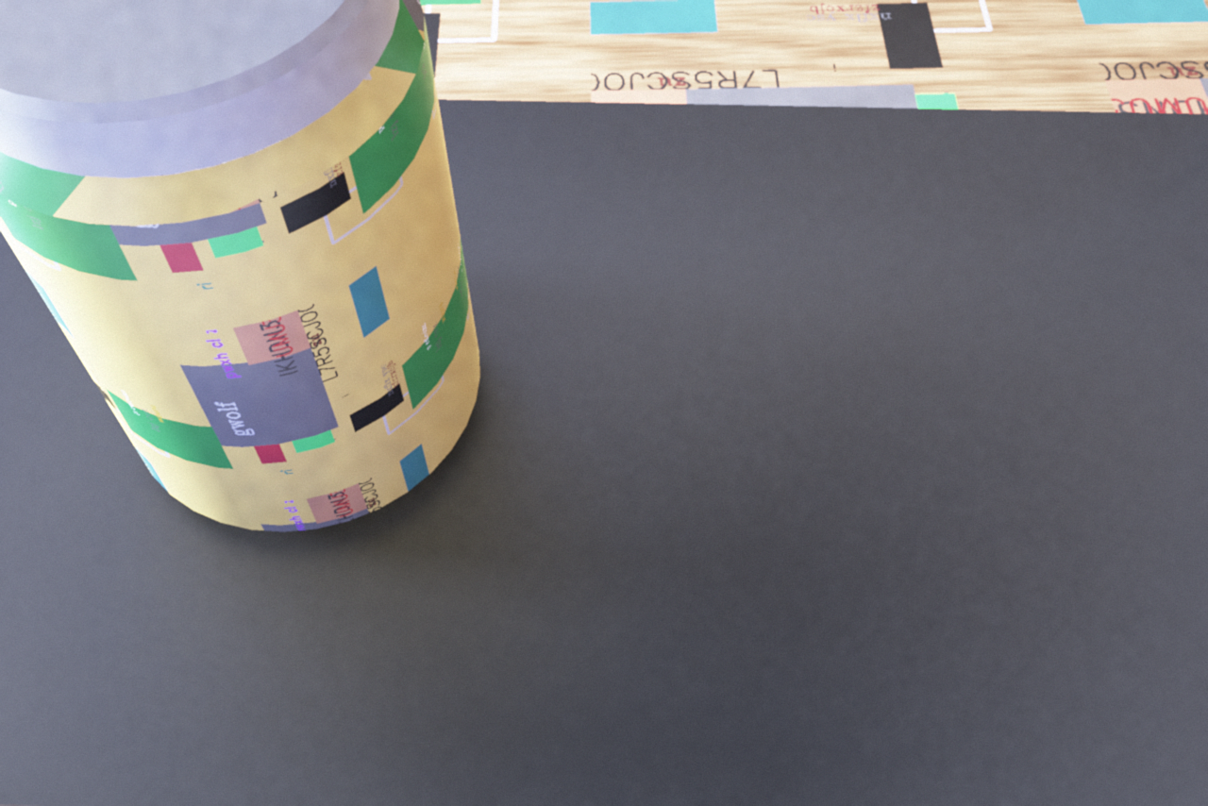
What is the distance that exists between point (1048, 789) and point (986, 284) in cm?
12.9

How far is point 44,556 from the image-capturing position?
0.912 ft

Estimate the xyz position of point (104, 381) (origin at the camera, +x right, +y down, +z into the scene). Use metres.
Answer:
(-0.097, -0.004, 0.241)

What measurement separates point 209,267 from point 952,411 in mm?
177

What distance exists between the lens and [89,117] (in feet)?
0.582

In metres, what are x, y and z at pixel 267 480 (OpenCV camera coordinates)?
(-0.069, 0.016, 0.256)

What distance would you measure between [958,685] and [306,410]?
5.67 inches

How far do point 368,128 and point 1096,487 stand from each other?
0.183 metres

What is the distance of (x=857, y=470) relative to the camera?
28.8cm

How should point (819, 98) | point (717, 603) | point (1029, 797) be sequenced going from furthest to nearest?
point (819, 98) > point (717, 603) > point (1029, 797)

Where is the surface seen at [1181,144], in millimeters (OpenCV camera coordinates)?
(159, -71, 344)

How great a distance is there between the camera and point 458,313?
0.263 m

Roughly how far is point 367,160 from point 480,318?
4.41 inches

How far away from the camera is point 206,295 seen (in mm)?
206

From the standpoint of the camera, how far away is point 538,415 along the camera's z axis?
297mm

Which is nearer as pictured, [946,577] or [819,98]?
[946,577]

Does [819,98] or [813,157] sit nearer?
[813,157]

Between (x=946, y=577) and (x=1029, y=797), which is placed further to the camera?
(x=946, y=577)

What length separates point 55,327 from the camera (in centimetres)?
31.4

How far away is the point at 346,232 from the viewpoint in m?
0.209

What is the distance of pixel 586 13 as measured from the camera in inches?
32.05

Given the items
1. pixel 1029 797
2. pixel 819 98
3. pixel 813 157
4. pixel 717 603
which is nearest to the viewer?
pixel 1029 797

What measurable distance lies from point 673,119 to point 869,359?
0.313 feet
